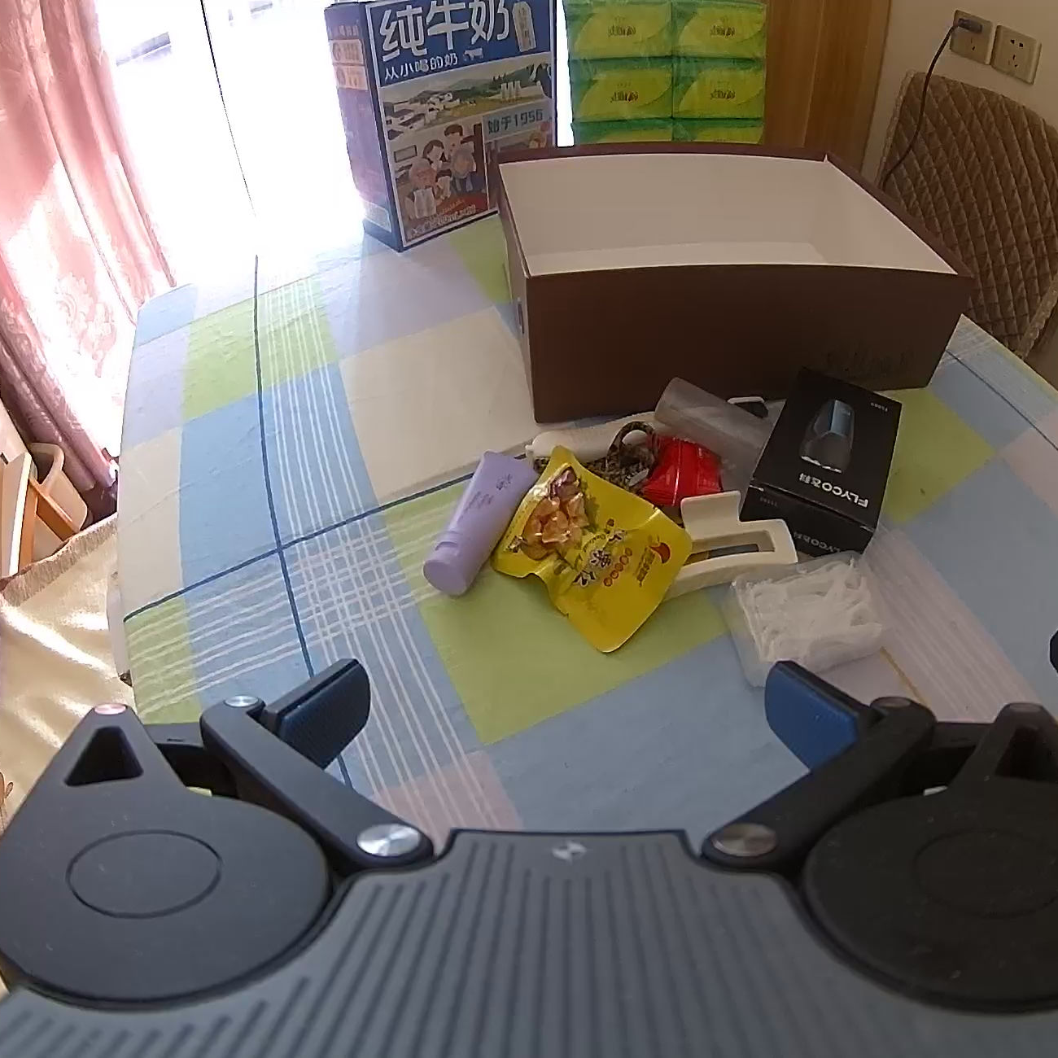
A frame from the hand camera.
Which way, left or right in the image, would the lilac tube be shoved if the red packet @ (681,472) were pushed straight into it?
left
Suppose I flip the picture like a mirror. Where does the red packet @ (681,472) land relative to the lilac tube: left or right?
left
